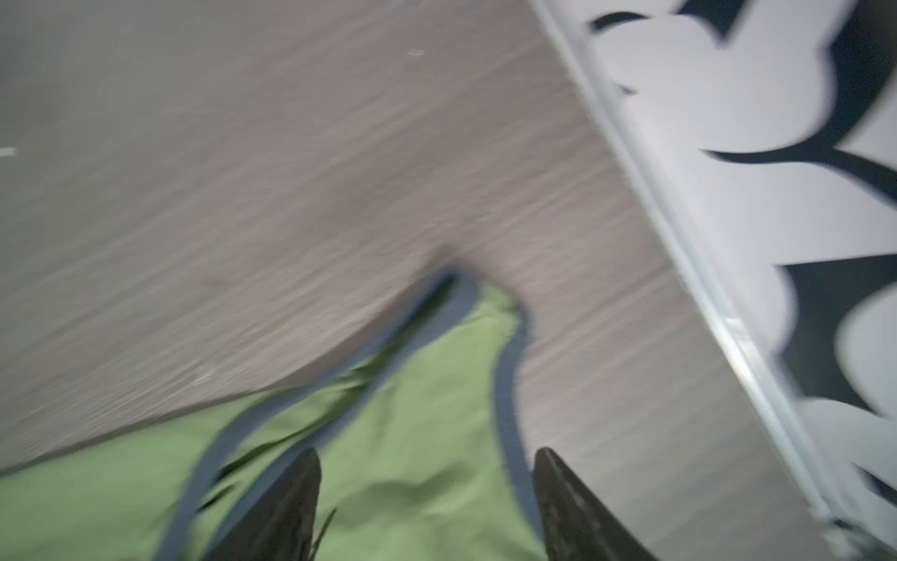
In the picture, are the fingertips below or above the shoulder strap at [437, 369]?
In the picture, the fingertips are below the shoulder strap at [437, 369].
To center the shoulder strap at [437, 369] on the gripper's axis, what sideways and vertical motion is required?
1 millimeter to the left, 60 millimeters down.
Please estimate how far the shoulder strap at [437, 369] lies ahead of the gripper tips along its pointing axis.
107 millimeters.
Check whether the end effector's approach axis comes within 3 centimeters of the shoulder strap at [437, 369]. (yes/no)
No.
